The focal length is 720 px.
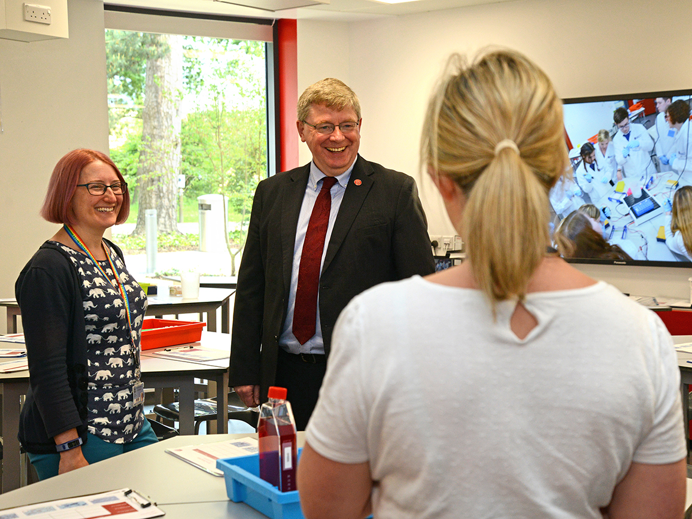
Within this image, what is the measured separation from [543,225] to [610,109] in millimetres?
4799

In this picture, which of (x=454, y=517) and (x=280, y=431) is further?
(x=280, y=431)

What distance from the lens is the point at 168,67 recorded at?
20.7ft

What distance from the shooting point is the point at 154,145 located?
6.29 m

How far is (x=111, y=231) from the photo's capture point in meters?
6.03

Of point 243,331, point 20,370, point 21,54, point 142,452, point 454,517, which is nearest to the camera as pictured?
point 454,517

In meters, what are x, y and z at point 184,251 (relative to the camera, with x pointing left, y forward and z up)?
(1.46, 6.53, 0.07)

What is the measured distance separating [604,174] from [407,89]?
192 cm

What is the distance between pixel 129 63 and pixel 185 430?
404 centimetres

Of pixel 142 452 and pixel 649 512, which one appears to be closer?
pixel 649 512

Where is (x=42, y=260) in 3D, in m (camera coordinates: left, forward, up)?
(0.84, 2.00, 0.00)

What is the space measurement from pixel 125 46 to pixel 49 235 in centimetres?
176

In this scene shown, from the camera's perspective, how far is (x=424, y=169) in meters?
0.96

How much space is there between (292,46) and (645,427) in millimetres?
6016

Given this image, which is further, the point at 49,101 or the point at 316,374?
the point at 49,101

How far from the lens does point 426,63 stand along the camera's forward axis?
6199mm

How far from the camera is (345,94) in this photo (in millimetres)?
2367

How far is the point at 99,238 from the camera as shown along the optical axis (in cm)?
226

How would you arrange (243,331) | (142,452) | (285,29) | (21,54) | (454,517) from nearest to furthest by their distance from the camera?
(454,517) → (142,452) → (243,331) → (21,54) → (285,29)

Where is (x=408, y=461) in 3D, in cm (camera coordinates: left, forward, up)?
(-8, 87, -24)

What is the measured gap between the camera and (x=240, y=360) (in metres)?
2.38

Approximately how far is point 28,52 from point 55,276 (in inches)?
155

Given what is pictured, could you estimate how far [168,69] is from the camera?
6303 mm
